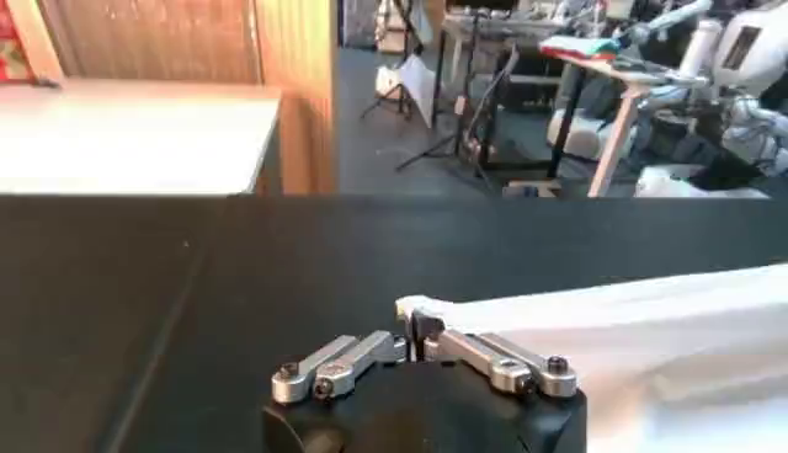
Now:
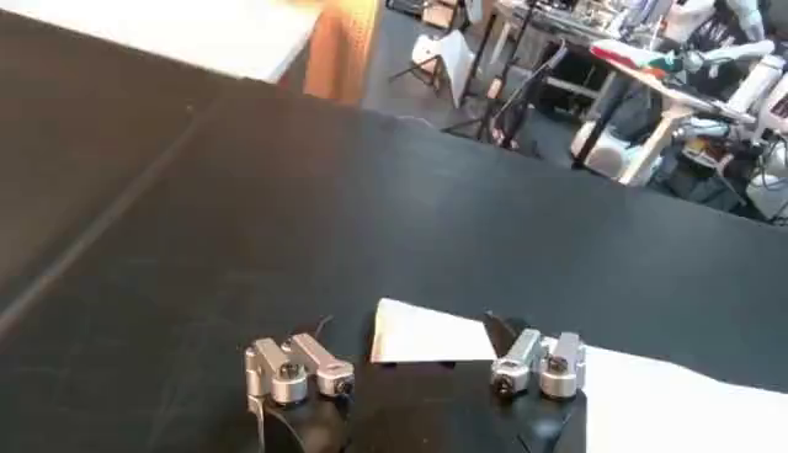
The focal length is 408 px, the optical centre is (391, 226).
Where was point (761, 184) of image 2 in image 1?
[732, 137]
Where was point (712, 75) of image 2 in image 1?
[662, 39]
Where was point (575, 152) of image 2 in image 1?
[552, 141]
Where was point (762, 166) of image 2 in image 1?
[728, 121]
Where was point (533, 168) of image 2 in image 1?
[505, 207]
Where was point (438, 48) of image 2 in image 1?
[399, 76]
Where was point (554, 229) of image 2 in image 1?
[534, 269]
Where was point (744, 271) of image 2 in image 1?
[716, 259]
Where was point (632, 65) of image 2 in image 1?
[581, 56]
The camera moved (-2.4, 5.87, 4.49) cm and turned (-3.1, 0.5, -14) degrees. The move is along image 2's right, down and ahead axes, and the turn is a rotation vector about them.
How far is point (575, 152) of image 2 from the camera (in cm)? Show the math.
Same point in image 1: (552, 141)
Lens distortion: small
With the camera's turn undone = (552, 141) rotated by (3.1, -0.5, 14) degrees = (568, 160)
Disparity in y = 160 - 152 = 8 px, too small to triangulate
Depth: about 298.5 cm
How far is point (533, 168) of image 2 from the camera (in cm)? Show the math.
Same point in image 1: (505, 207)
Lens distortion: small
With the camera's turn undone = (505, 207) rotated by (3.1, -0.5, 14) degrees = (505, 213)
Disparity in y = 213 - 168 = 45 px
Pixels from centre = 213 - 226 = -13 px
Depth = (focal length * move down - pixels from centre * move ahead) / disparity = (408 * 5.87 - (-13) * 4.49) / 45 = (2394.96 - (-58.37)) / 45 = 2453.33 / 45 = 54.5 cm
